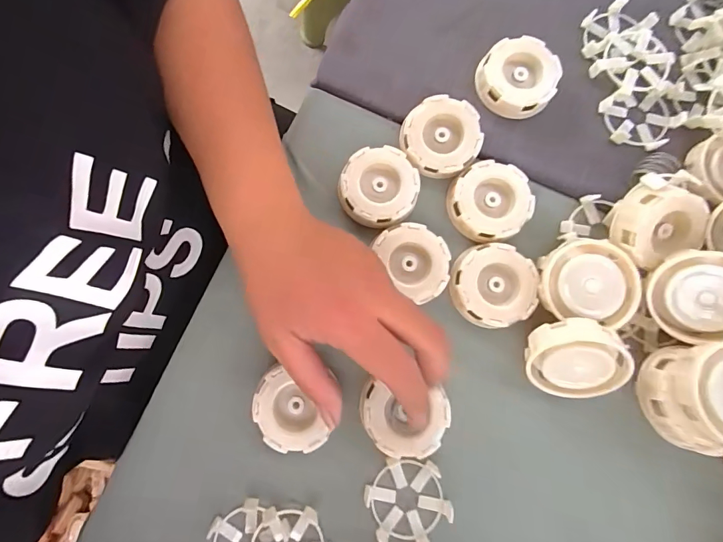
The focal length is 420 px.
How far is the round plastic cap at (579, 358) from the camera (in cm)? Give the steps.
Edge pixels: (524, 358), (633, 358)
Actual span ≈ 7.5 cm
Apparent span = 633 - 524 = 109 px
Depth = focal length · actual span / apparent span = 420 · 7.5 / 109 = 28.9 cm
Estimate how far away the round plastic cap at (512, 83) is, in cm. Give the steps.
Edge pixels: (473, 78), (561, 77)
Actual span ≈ 7.0 cm
Apparent span = √((561 - 473)² + (78 - 77)²) = 88 px
Depth = focal length · actual span / apparent span = 420 · 7.0 / 88 = 33.4 cm
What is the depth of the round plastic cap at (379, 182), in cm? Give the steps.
Edge pixels: (379, 147), (379, 229)
Actual span ≈ 6.6 cm
Apparent span = 229 - 147 = 82 px
Depth = focal length · actual span / apparent span = 420 · 6.6 / 82 = 33.8 cm
